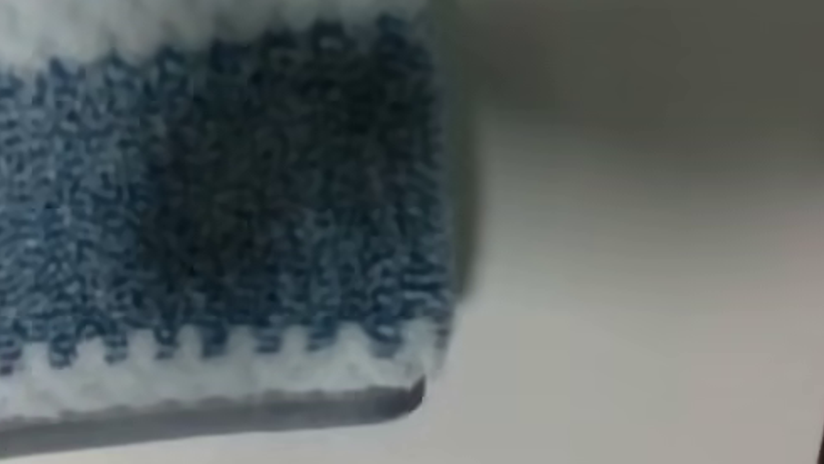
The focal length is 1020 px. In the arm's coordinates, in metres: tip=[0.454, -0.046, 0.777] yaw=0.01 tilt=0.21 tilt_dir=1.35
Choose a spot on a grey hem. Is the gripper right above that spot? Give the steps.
Grey hem: at (204, 414)
Going straight down, the gripper lands at: (375, 351)
Offset right in the image ≈ -0.026 m
Offset up in the image ≈ -0.011 m
Image right, in the arm's axes = (cos(yaw), sin(yaw)) = (cos(0.01), sin(0.01)) = (1.000, 0.010)
Image up, in the arm's axes = (-sin(yaw), cos(yaw)) = (-0.010, 1.000)
Move = offset right × image right + offset up × image up = -0.026 × (1.000, 0.010) + (-0.011) × (-0.010, 1.000) = (-0.026, -0.011) m
New position = tip + move = (0.454, -0.046) + (-0.026, -0.011) = (0.428, -0.057) m
Length of the move = √((-0.026)² + (-0.011)²) = 0.028 m
Lined up (within 0.02 m)? 0.028 ≥ 0.02, so no
